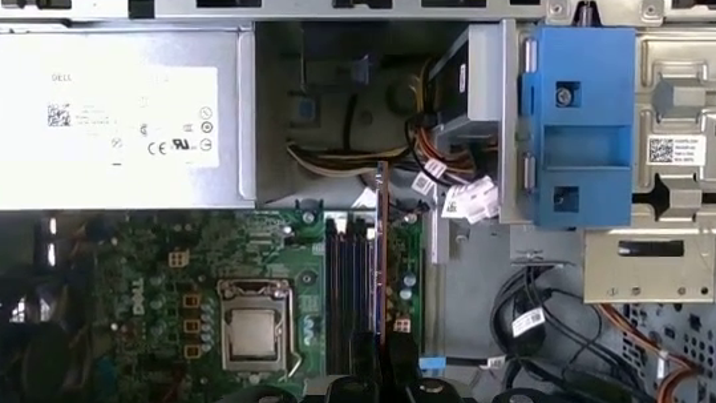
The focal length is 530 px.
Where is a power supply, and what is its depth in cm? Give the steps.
Pixel: (116, 117)
Opposite edges: (107, 33), (108, 207)
Span in the image = sqrt((108 - 107)^2 + (207 - 33)^2) = 174 px
Actual span ≈ 7.5 cm
Distance = focal length * actual span / span in the image = 530 * 7.5 / 174 = 22.8 cm
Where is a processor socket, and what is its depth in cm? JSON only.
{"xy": [254, 330], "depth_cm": 37.3}
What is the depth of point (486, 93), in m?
0.223
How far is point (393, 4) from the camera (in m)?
0.214
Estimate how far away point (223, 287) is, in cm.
37.0
